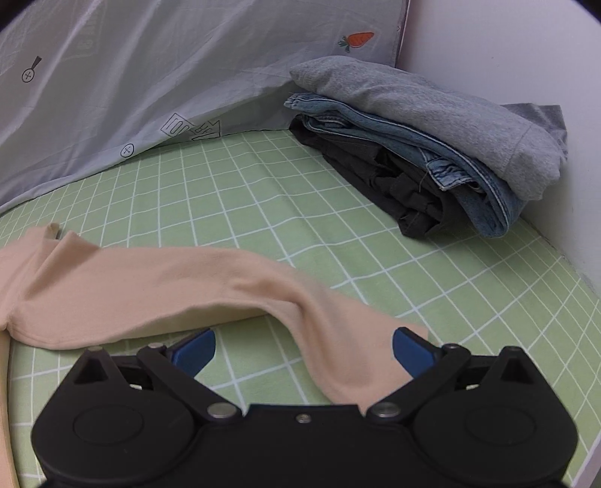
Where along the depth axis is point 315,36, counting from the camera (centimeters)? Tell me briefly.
Estimated at 36.2 centimeters.
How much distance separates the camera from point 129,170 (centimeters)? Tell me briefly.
Around 38.3 centimeters.
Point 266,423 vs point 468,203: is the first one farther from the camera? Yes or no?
no
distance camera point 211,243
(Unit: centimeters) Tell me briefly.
Its depth is about 26.4 centimeters.
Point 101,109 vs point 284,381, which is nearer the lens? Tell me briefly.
Point 284,381 is in front.
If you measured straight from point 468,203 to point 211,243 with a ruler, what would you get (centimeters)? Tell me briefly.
approx 25.6 centimeters
